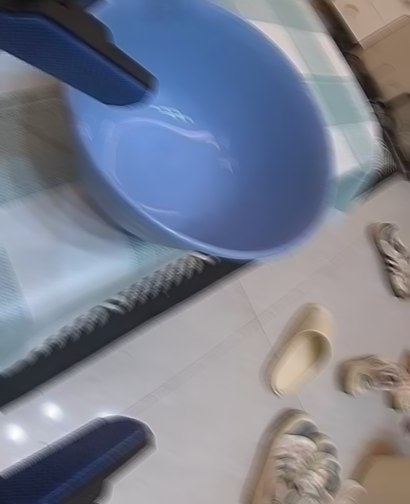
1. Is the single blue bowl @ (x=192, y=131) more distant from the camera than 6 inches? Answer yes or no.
yes
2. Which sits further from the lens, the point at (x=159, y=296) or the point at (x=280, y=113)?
the point at (x=159, y=296)
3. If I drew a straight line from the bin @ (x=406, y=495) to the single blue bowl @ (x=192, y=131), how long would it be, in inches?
42.4 inches
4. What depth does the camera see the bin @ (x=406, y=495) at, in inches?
31.6 inches
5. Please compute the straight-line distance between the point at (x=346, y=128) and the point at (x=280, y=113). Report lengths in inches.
9.6 inches
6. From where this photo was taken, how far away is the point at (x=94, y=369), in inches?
27.2 inches
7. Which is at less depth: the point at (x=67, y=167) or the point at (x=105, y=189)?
the point at (x=105, y=189)
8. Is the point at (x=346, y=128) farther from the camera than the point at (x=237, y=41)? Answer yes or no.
yes
